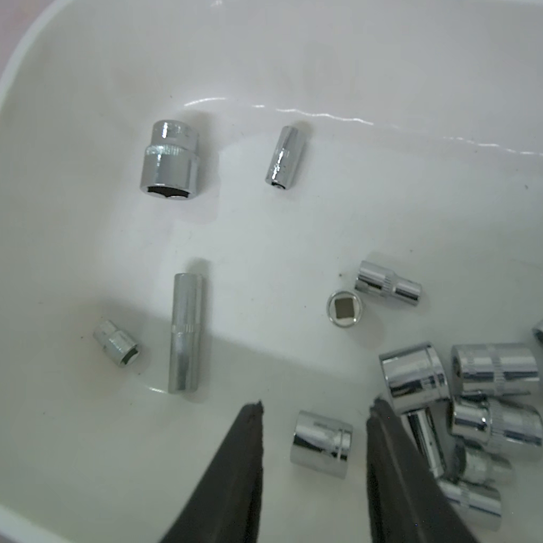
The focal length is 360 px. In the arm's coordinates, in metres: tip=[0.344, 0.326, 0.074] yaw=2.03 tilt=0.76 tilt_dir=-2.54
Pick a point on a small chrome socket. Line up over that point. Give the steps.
Small chrome socket: at (377, 281)
Spot straight below the gripper: (329, 390)
Gap right in the picture ≈ 0.021 m
Gap up in the picture ≈ 0.040 m
Picture right, in the arm's axes = (cos(yaw), sin(yaw)) = (cos(2.03), sin(2.03)) = (-0.443, 0.896)
Picture up, in the arm's axes = (-sin(yaw), cos(yaw)) = (-0.896, -0.443)
Move = gap right * picture right + gap up * picture up = 0.021 * (-0.443, 0.896) + 0.040 * (-0.896, -0.443) = (-0.045, 0.001) m
Goal = tip + move = (0.344, 0.326) + (-0.045, 0.001) = (0.299, 0.327) m
Distance to move = sqrt((-0.045)^2 + 0.001^2) = 0.045 m
Lined up before moving (within 0.02 m)? 0.045 >= 0.02, so no
